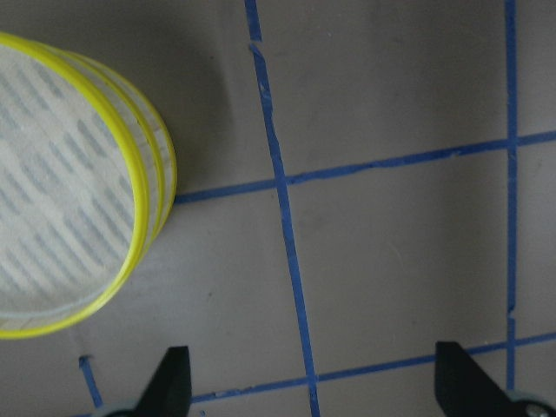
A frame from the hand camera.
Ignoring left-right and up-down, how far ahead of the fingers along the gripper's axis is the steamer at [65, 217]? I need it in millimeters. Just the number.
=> 160
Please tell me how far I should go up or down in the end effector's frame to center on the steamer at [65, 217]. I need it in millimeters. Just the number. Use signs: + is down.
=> -37
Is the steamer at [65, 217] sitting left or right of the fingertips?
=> left
